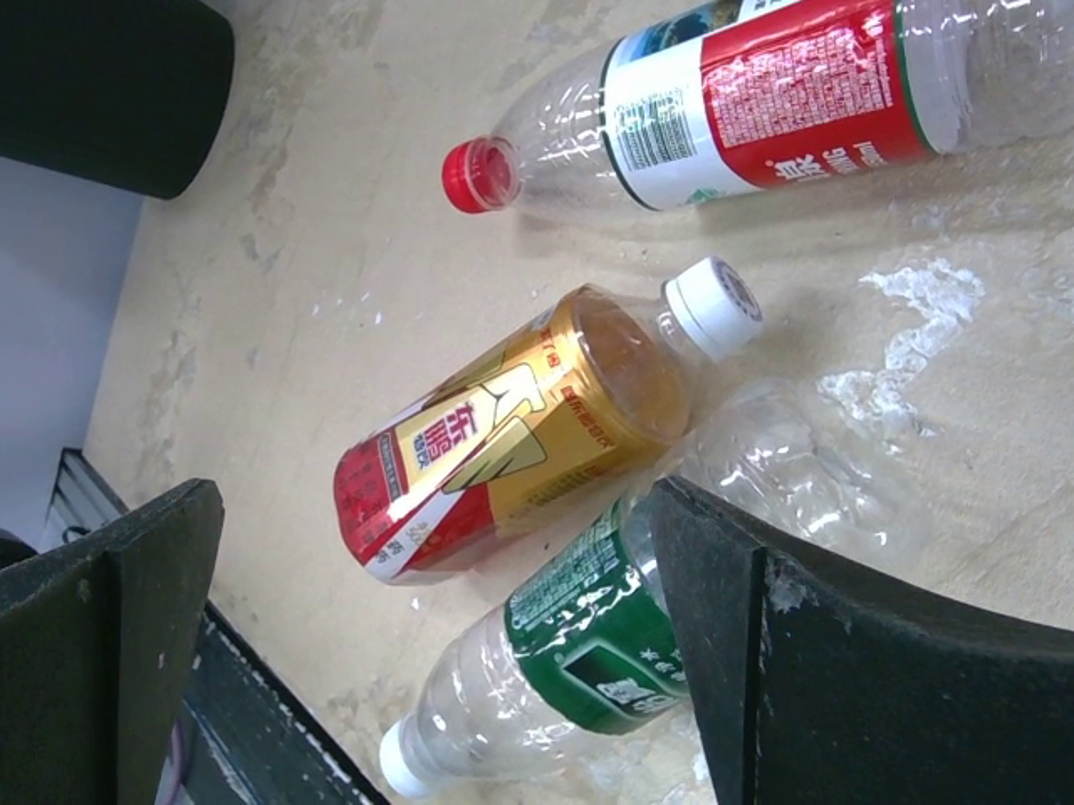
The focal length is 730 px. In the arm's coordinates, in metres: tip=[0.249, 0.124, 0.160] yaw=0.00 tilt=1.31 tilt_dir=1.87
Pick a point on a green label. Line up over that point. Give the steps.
Green label: at (588, 624)
Spot straight below the gripper: (766, 539)
Offset right in the picture ≈ -0.028 m
Offset up in the picture ≈ -0.027 m
Picture right, in the arm's axes = (cos(yaw), sin(yaw)) = (cos(0.00), sin(0.00)) = (1.000, 0.000)
Picture up, in the arm's axes = (-sin(yaw), cos(yaw)) = (0.000, 1.000)
Move = offset right × picture right + offset up × picture up = -0.028 × (1.000, 0.000) + (-0.027) × (0.000, 1.000) = (-0.028, -0.027) m
Target = tip + move = (0.249, 0.124) + (-0.028, -0.027) = (0.221, 0.097) m
Distance to move = √((-0.028)² + (-0.027)²) = 0.039 m
Lined up before moving (within 0.02 m)? 0.039 ≥ 0.02, so no
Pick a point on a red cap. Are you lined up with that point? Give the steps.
Red cap: at (479, 175)
Spot straight below the gripper: (766, 539)
Offset right in the picture ≈ -0.083 m
Offset up in the picture ≈ 0.161 m
Picture right, in the arm's axes = (cos(yaw), sin(yaw)) = (cos(0.00), sin(0.00)) = (1.000, 0.000)
Picture up, in the arm's axes = (-sin(yaw), cos(yaw)) = (0.000, 1.000)
Move = offset right × picture right + offset up × picture up = -0.083 × (1.000, 0.000) + 0.161 × (0.000, 1.000) = (-0.083, 0.161) m
Target = tip + move = (0.249, 0.124) + (-0.083, 0.161) = (0.166, 0.285) m
Distance to move = √((-0.083)² + 0.161²) = 0.181 m
Lined up (within 0.02 m)? 0.181 ≥ 0.02, so no
